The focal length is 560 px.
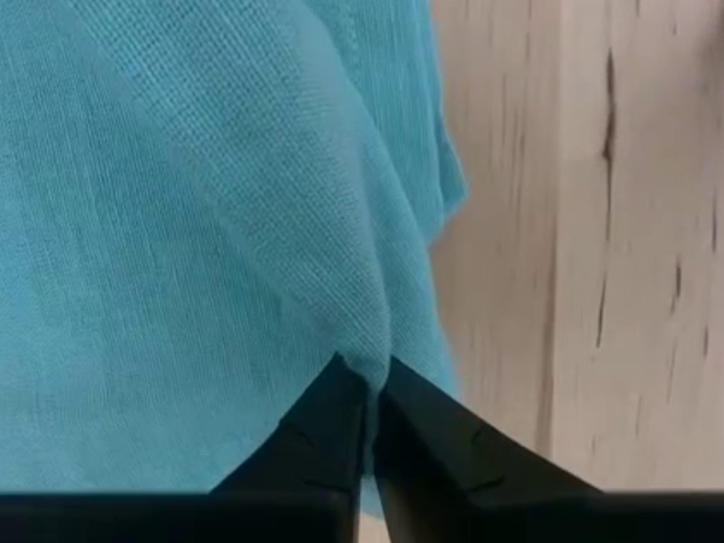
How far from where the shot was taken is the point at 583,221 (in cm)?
13.2

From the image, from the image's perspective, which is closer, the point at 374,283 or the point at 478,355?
the point at 374,283

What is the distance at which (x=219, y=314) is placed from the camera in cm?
12.8

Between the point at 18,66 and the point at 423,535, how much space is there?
0.398 feet

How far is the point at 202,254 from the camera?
12.5cm

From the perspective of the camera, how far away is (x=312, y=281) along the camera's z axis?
0.362ft

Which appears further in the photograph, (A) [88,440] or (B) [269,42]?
(A) [88,440]

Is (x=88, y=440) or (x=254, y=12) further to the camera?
(x=88, y=440)

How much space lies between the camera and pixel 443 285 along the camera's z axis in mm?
134

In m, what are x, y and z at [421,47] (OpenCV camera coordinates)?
(0.012, -0.047, 0.120)

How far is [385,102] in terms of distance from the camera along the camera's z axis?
4.81 inches

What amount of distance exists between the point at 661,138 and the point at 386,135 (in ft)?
0.198

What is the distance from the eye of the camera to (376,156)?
12.0 cm

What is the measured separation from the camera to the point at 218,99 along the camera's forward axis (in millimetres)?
106

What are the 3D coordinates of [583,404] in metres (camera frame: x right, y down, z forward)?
(0.054, 0.033, 0.143)

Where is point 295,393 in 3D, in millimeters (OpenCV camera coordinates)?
(-16, 29, 131)

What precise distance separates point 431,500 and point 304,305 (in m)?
0.056

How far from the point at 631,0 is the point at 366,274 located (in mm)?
81

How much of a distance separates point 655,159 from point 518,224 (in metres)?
0.033

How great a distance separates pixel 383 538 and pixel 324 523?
5.06 inches

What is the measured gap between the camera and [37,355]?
0.128 metres
